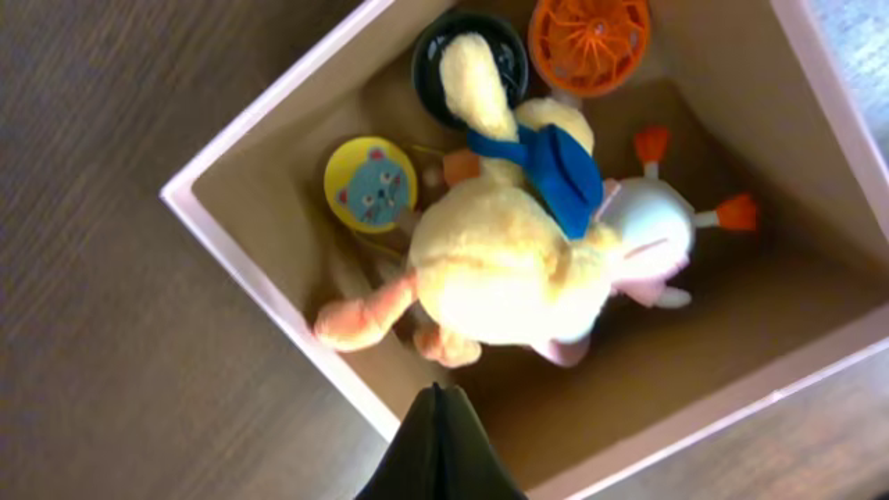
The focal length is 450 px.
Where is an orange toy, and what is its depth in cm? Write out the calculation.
Position in the image: (588, 34)
Edge pixels: (529, 48), (645, 48)
Size in the image = 645 - 529 = 116 px
Physical size ~ 5.0 cm
Depth = focal length * physical size / size in the image = 450 * 5.0 / 116 = 19.4 cm
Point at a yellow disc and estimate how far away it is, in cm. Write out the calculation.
Position in the image: (368, 174)
Edge pixels: (337, 216), (402, 151)
Size in the image = sqrt((402 - 337)**2 + (216 - 151)**2) = 92 px
Physical size ~ 4.9 cm
Depth = focal length * physical size / size in the image = 450 * 4.9 / 92 = 24.0 cm
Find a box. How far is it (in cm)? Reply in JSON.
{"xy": [736, 82], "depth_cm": 16.8}
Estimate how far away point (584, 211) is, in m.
0.16
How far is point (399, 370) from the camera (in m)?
0.21
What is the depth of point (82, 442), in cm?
31.6
